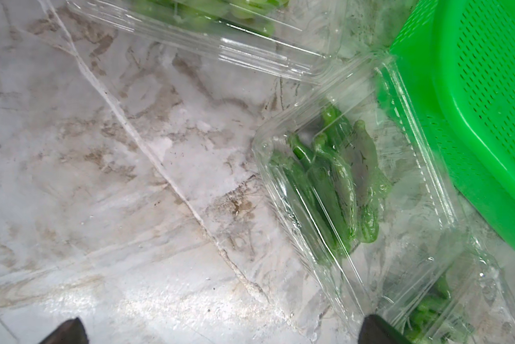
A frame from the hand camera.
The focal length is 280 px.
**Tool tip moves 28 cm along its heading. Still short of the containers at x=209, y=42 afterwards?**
no

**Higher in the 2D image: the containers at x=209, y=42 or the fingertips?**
the containers at x=209, y=42

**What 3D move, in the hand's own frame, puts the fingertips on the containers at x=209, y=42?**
1.2 cm left, 7.2 cm up and 18.2 cm forward

